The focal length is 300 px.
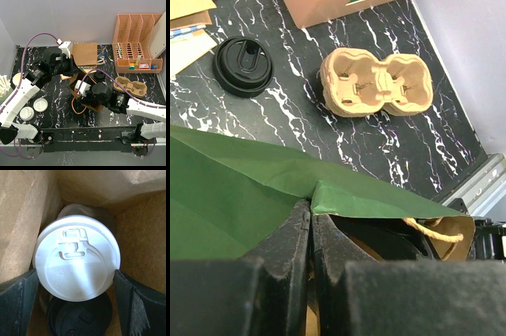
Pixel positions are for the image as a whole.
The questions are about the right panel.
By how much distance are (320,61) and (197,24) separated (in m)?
0.209

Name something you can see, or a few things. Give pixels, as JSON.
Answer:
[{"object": "paper bag", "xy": [206, 196]}]

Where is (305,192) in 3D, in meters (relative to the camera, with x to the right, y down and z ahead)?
(-0.017, 0.013, 0.152)

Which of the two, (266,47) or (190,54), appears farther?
(266,47)

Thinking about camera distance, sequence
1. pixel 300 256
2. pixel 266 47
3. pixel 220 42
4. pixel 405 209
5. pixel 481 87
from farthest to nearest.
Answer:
pixel 481 87
pixel 266 47
pixel 220 42
pixel 405 209
pixel 300 256

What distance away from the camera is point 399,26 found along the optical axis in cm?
64.3

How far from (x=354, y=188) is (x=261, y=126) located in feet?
1.126

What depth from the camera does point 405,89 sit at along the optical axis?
58.4 cm

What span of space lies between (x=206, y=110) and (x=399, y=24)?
0.444 metres

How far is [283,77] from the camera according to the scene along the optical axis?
0.491 meters

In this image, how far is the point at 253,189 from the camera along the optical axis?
6.64 inches

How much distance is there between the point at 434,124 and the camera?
2.168 ft

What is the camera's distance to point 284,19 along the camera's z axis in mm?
505

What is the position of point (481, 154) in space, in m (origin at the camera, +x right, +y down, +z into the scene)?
(0.334, -0.032, 0.733)

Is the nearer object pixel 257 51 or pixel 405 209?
pixel 405 209

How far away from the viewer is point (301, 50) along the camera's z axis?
515 mm

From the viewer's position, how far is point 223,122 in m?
0.432

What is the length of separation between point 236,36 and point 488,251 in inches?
20.50
